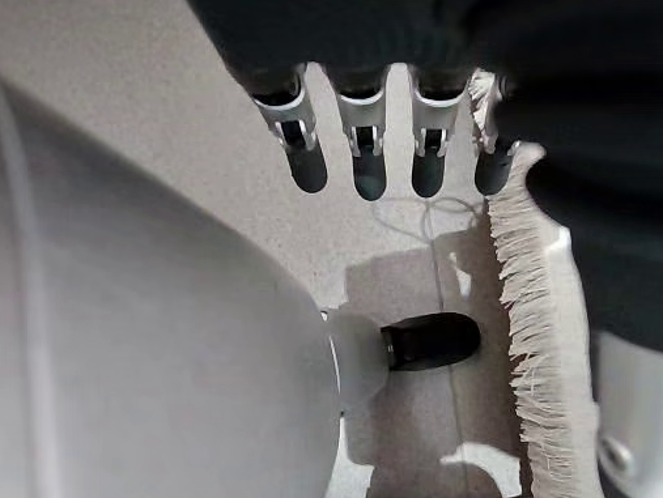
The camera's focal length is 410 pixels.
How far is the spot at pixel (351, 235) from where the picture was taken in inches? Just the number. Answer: 23
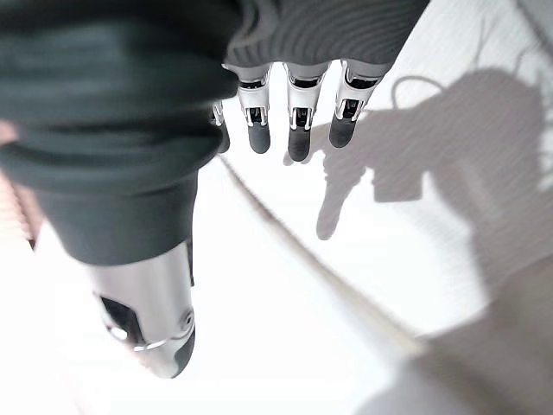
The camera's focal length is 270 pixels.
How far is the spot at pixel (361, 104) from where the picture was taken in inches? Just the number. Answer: 6
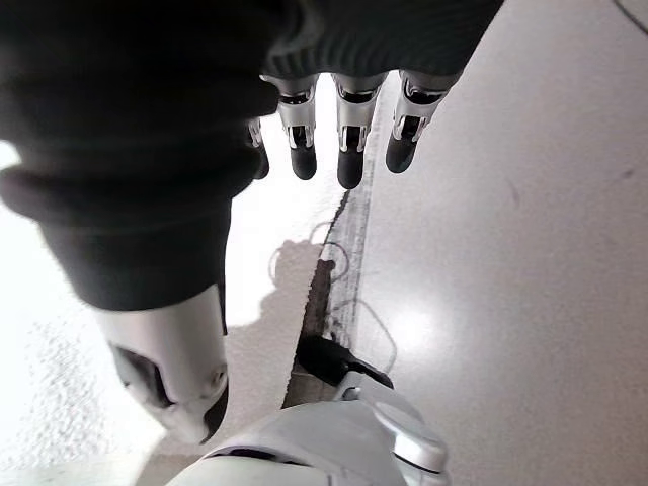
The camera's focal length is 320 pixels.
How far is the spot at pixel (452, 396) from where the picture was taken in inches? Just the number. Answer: 22
